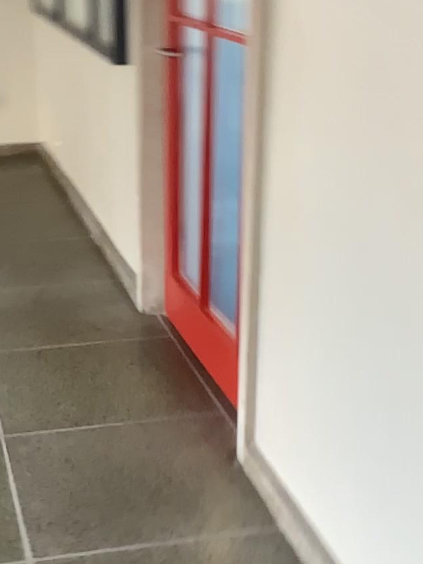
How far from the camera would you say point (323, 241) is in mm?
2370

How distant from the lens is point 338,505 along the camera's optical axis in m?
2.38

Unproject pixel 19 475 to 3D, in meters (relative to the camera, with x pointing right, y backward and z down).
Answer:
(-0.53, -2.90, 0.53)

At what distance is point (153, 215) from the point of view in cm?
397

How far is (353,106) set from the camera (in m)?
2.19

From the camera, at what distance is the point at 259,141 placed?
8.83 feet

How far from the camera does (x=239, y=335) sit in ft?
9.68

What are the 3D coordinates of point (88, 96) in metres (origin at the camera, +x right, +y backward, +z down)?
(-0.56, -4.95, -0.84)

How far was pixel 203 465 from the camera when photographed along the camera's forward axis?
2993 millimetres

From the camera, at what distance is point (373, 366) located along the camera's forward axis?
2158mm

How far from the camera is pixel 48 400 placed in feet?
11.1
